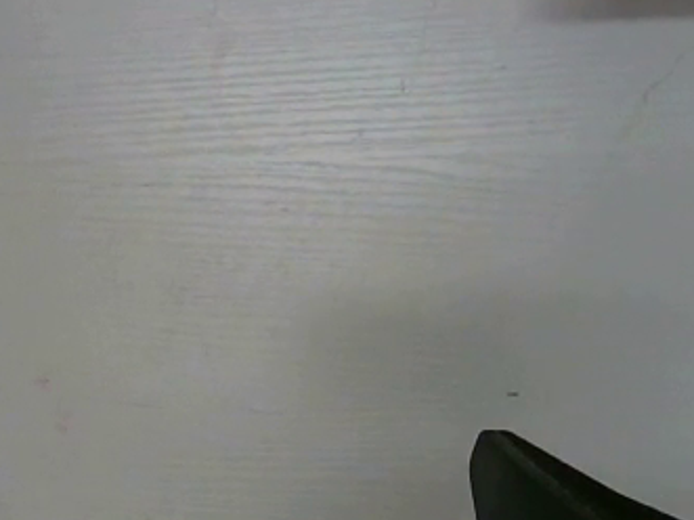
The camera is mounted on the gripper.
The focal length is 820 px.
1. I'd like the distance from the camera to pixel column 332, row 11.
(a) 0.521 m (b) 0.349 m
b
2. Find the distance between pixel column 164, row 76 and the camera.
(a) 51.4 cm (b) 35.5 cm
b
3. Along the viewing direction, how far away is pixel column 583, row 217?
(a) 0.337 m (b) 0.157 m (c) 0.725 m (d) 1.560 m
a
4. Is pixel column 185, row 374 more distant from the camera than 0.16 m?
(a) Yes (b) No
a
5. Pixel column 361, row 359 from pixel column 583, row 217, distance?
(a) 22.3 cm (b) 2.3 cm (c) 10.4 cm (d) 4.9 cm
c
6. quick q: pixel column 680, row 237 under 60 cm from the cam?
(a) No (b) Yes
b
